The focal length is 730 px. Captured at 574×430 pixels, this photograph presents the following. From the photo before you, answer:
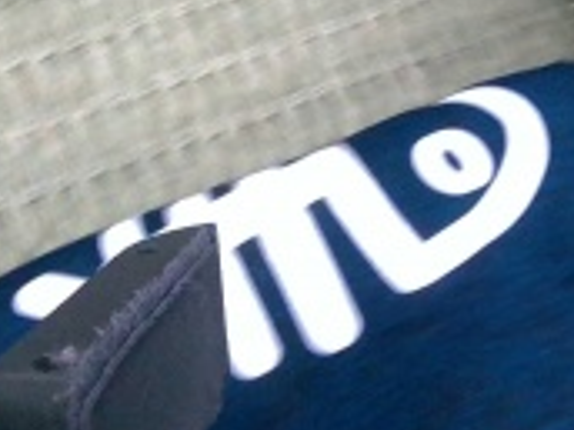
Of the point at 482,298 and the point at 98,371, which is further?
the point at 482,298

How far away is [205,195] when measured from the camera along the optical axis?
0.259 metres

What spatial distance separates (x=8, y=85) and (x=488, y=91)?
0.557 feet

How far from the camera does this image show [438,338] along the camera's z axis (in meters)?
0.225

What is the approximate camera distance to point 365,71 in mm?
271

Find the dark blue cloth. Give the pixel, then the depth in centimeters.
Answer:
(438, 371), 22.0 centimeters

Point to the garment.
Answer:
(472, 405)

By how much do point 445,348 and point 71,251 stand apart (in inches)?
4.88

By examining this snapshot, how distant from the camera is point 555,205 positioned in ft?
0.778

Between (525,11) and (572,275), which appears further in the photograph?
(525,11)

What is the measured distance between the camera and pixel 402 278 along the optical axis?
0.772 feet

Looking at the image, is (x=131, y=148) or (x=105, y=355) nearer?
(x=105, y=355)

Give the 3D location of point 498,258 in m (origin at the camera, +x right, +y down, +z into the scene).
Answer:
(0.070, 0.014, 0.233)

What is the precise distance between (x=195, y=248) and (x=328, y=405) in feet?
0.469

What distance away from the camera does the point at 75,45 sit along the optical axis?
0.931ft

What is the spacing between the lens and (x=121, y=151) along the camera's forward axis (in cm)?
26.7

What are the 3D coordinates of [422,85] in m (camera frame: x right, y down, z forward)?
(0.051, -0.049, 0.267)

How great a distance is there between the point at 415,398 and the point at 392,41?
135 millimetres

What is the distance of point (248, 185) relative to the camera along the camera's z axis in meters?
0.255
